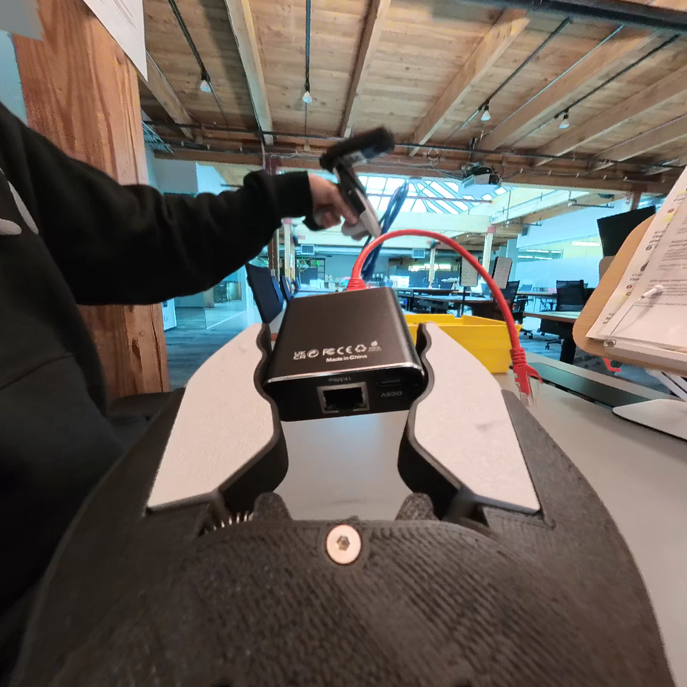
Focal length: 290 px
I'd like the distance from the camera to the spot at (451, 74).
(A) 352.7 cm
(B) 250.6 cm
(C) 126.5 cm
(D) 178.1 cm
A
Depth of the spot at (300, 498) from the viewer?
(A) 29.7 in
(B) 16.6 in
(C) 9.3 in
C
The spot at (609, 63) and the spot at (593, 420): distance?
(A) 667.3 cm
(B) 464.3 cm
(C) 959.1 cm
B
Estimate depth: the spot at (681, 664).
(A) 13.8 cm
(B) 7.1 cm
A
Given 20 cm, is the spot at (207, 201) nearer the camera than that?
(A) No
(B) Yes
A
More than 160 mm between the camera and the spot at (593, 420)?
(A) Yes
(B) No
A
